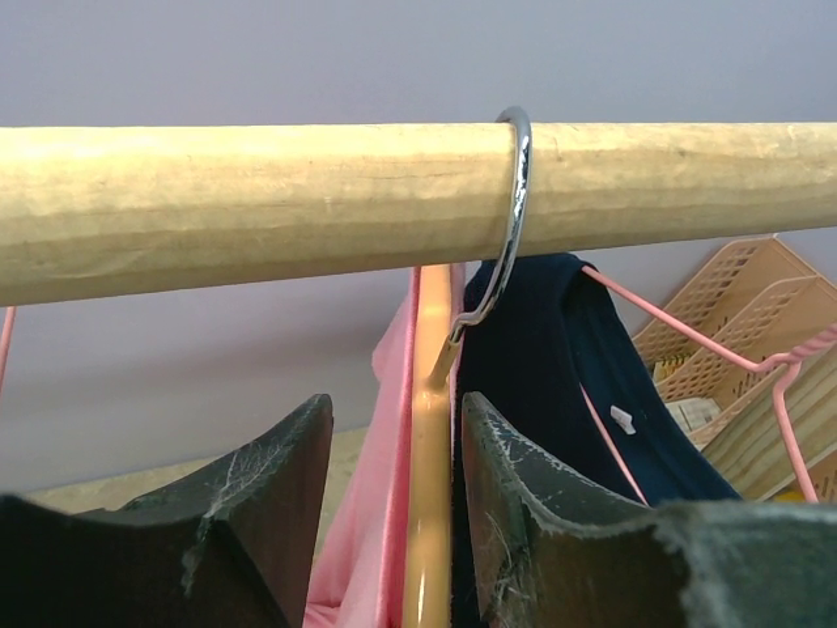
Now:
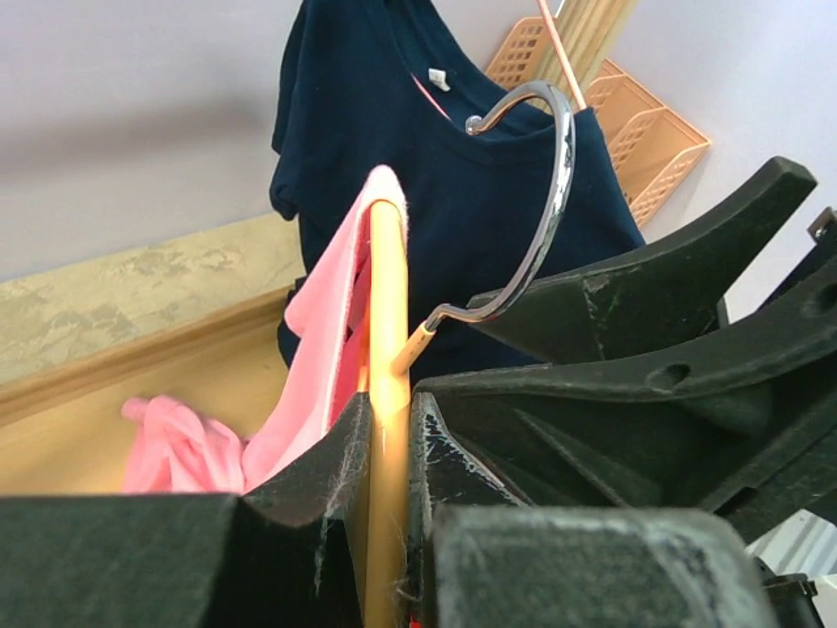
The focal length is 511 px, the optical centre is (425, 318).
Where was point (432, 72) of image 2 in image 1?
[615, 410]
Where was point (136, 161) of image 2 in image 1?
[302, 371]
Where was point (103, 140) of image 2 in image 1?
[276, 356]
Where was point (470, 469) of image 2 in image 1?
on the gripper
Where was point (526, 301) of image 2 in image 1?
moved
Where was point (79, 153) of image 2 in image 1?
[253, 366]
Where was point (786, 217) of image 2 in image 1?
moved
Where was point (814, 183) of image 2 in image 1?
moved
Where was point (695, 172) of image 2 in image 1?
out of view
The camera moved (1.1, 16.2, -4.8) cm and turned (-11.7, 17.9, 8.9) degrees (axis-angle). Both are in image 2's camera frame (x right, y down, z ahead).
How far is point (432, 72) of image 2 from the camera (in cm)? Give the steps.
Same point in image 1: (615, 410)
Lens distortion: small
Without the rotation = (615, 410) rotated by (11.7, -17.9, -8.9) degrees = (449, 286)
Parallax in y = 286 − 72 = 214 px
Pixels from centre = 286 − 318 = -32 px
Depth = (focal length × move down − pixels from centre × move ahead) ÷ parallax = (511 × 16.2 − (-32) × (-4.8)) ÷ 214 = (8278.2 − 153.6) ÷ 214 = 8124.6 ÷ 214 = 38.0 cm
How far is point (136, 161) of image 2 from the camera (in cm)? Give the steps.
Same point in image 1: (302, 371)
Lens distortion: small
Without the rotation = (302, 371) rotated by (11.7, -17.9, -8.9) degrees = (117, 300)
Parallax in y = 300 − 161 = 139 px
Pixels from centre = 300 − 318 = -18 px
Depth = (focal length × move down − pixels from centre × move ahead) ÷ parallax = (511 × 16.2 − (-18) × (-4.8)) ÷ 139 = (8278.2 − 86.4) ÷ 139 = 8191.8 ÷ 139 = 58.9 cm
